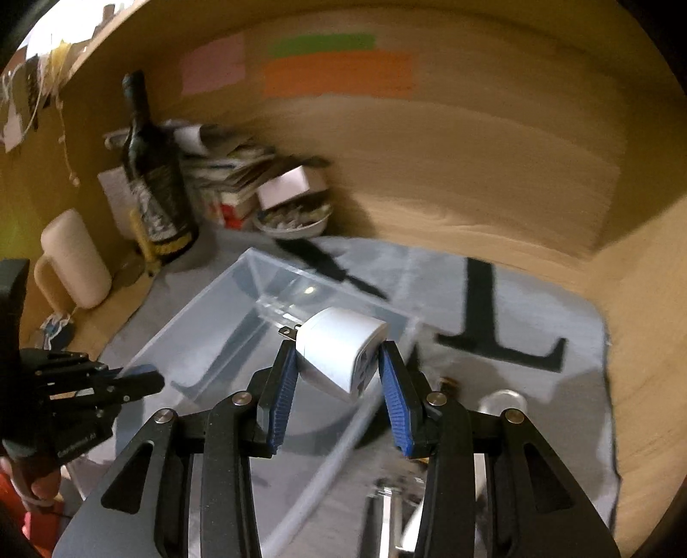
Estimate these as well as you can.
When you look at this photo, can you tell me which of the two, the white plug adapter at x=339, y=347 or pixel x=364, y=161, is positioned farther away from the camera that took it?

Farther: pixel x=364, y=161

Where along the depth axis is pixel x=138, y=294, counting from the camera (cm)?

It's about 31.3 centimeters away.

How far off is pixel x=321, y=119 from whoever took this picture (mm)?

It's 310 millimeters away.

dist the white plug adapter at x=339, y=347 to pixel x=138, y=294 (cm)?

Somewhere around 36.2 centimeters.

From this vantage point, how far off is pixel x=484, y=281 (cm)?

The camera is 29.7 centimeters from pixel x=484, y=281.

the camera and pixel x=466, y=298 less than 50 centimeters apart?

yes

